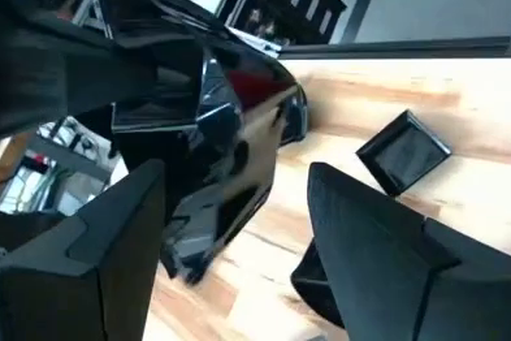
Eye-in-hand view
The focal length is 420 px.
Q: Give me the width of the black plate, please.
A: 6.0cm
